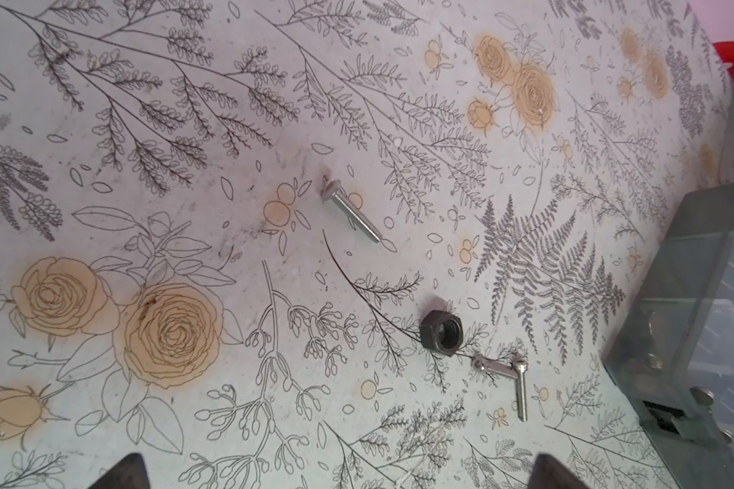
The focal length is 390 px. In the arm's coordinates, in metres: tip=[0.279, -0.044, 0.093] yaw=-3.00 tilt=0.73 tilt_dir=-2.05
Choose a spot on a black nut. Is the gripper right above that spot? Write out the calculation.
Black nut: at (439, 328)
Going straight down, the gripper lands at: (253, 390)
Offset right in the picture ≈ 0.092 m
Offset up in the picture ≈ 0.022 m
Picture right, in the arm's axes = (cos(yaw), sin(yaw)) = (cos(-3.00), sin(-3.00)) = (-0.990, -0.141)
Picture up, in the arm's axes = (-sin(yaw), cos(yaw)) = (0.141, -0.990)
Move = offset right * picture right + offset up * picture up = 0.092 * (-0.990, -0.141) + 0.022 * (0.141, -0.990) = (-0.088, -0.035) m
Goal = tip + move = (0.279, -0.044) + (-0.088, -0.035) = (0.191, -0.079) m
Length of the move = sqrt((-0.088)^2 + (-0.035)^2) = 0.095 m
Lined up (within 0.02 m)? 0.095 >= 0.02, so no
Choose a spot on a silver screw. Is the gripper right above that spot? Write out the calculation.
Silver screw: at (331, 193)
Going straight down, the gripper lands at: (253, 390)
Offset right in the picture ≈ 0.032 m
Offset up in the picture ≈ 0.083 m
Picture right, in the arm's axes = (cos(yaw), sin(yaw)) = (cos(-3.00), sin(-3.00)) = (-0.990, -0.141)
Picture up, in the arm's axes = (-sin(yaw), cos(yaw)) = (0.141, -0.990)
Move = offset right * picture right + offset up * picture up = 0.032 * (-0.990, -0.141) + 0.083 * (0.141, -0.990) = (-0.020, -0.087) m
Goal = tip + move = (0.279, -0.044) + (-0.020, -0.087) = (0.259, -0.131) m
Length of the move = sqrt((-0.020)^2 + (-0.087)^2) = 0.089 m
Lined up (within 0.02 m)? 0.089 >= 0.02, so no
